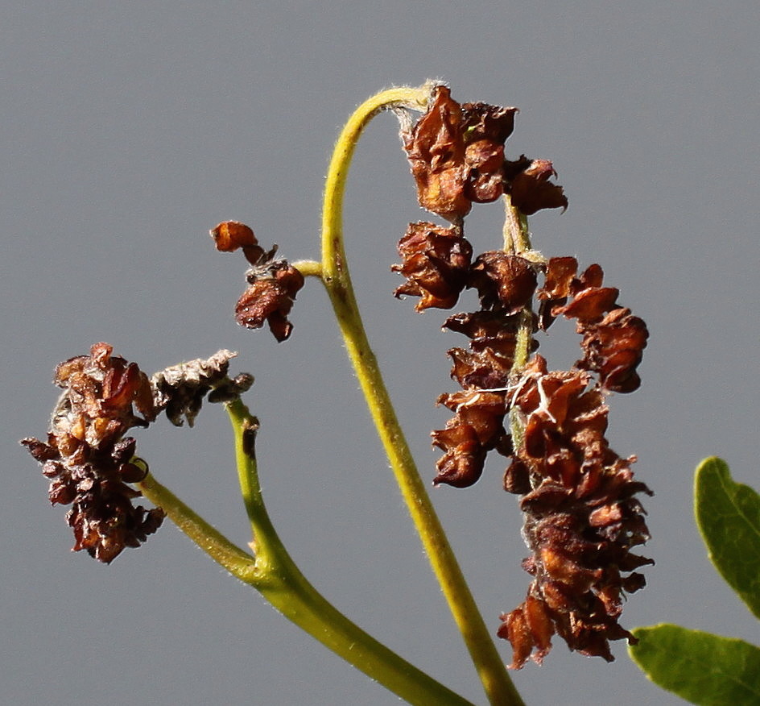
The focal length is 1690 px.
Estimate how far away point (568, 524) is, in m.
0.11
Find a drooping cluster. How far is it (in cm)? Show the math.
Position in the image: (530, 393)
Endpoints: (441, 87), (602, 655)
Size in pixels = sqrt((602 - 441)^2 + (655 - 87)^2) = 590 px
Physical size ≈ 4.0 cm
Depth = focal length * physical size / size in pixels = 1690 * 4.0 / 590 = 11.5 cm
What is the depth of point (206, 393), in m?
0.13
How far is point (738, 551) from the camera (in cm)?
12.5
